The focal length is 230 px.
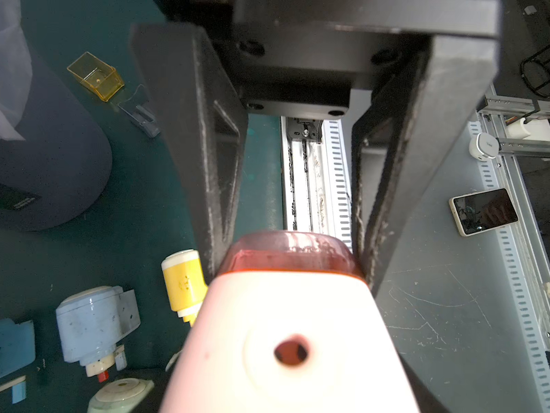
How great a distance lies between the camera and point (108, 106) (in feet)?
1.337

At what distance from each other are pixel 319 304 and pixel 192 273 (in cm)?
26.3

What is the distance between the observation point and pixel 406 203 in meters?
0.067

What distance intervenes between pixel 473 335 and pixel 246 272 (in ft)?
1.789

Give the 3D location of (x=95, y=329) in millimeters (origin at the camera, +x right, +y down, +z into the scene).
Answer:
(-194, 124, 265)

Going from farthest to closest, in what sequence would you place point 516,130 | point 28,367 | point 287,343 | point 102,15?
point 516,130
point 102,15
point 28,367
point 287,343

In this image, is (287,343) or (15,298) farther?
(15,298)

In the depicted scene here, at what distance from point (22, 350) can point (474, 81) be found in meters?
0.474

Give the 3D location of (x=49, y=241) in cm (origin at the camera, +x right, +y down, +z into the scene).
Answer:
(-32.4, 4.6, 35.1)

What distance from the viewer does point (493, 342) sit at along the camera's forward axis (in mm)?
417

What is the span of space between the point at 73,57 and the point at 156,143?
0.207m

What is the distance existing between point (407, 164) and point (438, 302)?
477 mm

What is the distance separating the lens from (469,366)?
1.311 ft

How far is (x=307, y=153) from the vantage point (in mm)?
447

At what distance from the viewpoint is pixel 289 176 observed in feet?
1.415

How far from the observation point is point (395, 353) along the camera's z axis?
0.061m

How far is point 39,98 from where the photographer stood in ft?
0.756

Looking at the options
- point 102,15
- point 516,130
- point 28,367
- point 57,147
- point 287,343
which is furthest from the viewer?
point 516,130

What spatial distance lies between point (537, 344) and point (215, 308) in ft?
2.218

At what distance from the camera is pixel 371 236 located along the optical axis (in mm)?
74

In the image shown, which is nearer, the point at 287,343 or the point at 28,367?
the point at 287,343

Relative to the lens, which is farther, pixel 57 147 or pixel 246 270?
pixel 57 147

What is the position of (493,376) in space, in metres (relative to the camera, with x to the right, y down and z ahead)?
(0.392, 0.284, 0.403)
